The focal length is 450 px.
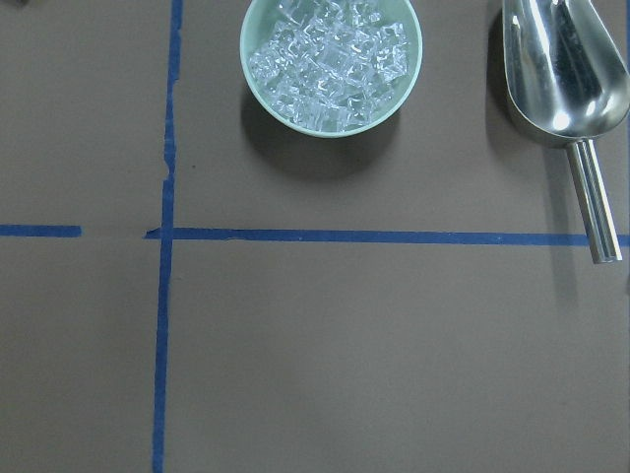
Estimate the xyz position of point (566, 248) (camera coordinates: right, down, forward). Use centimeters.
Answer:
(21.5, 1.2, 39.0)

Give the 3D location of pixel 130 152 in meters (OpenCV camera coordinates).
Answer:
(-0.158, -0.070, 0.388)

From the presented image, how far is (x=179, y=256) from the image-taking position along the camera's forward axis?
384 mm

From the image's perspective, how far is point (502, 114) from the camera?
39.5cm

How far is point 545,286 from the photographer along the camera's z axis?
38.8cm

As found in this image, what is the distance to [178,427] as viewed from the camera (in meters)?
0.378

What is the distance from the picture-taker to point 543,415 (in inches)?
15.08

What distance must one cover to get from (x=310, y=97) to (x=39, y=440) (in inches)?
14.10

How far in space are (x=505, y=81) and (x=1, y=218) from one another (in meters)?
0.447

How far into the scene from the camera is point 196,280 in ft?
1.259

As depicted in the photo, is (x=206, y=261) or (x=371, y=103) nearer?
(x=371, y=103)

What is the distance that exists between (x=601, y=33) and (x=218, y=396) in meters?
0.432

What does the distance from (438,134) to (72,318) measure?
0.347 metres

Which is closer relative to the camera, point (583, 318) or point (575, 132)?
point (575, 132)

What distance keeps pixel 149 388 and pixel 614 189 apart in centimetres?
43.2

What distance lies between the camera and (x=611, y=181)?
0.394 m

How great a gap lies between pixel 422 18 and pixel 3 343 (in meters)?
0.452

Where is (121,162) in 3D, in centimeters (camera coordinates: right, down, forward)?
(-16.6, -6.2, 38.7)

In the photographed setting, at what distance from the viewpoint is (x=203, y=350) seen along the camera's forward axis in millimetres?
381

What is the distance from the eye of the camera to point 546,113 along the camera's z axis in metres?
0.370

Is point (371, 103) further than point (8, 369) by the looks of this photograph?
No
